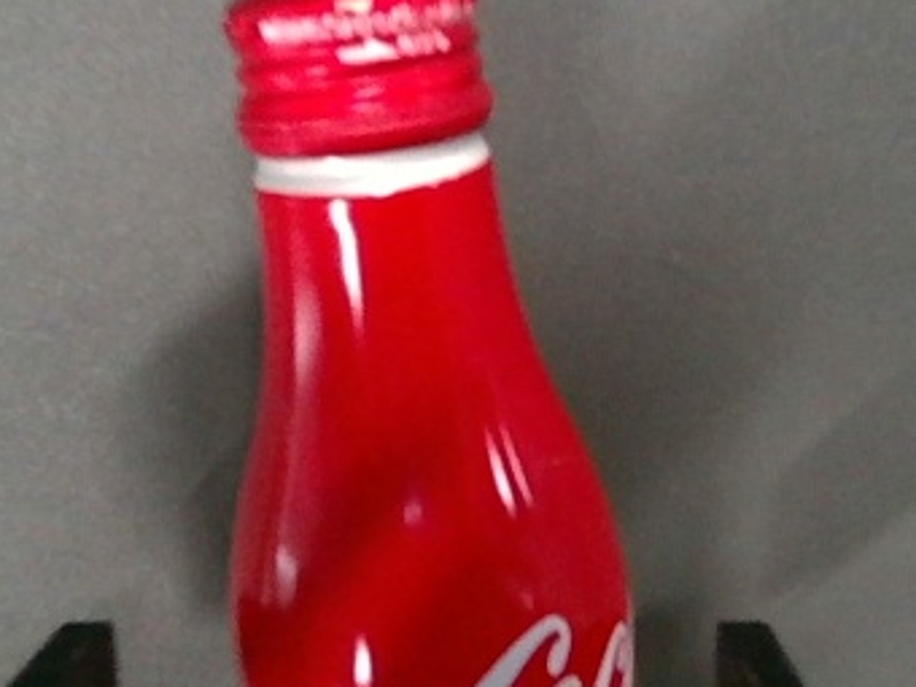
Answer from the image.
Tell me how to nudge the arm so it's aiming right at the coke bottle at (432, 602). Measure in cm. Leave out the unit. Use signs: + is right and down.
[1, -2]

